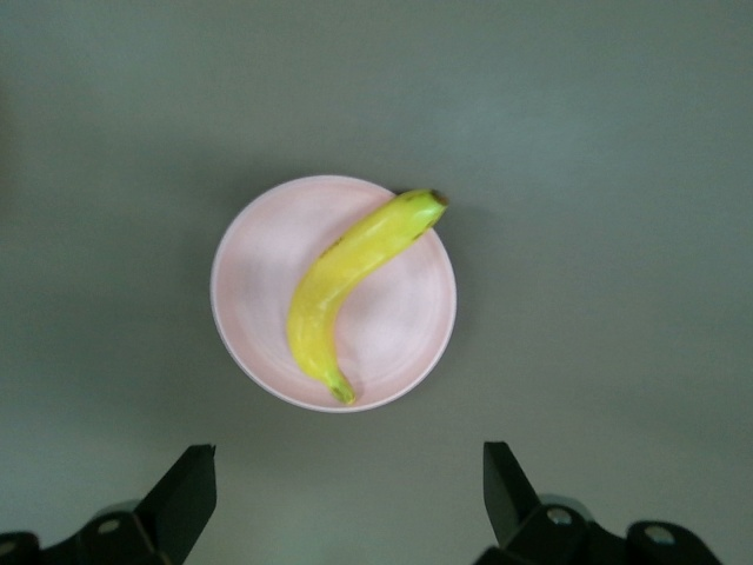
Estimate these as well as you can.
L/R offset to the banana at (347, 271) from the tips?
1.1 cm left to line up with the banana at (347, 271).
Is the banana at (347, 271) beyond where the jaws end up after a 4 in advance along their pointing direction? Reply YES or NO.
YES
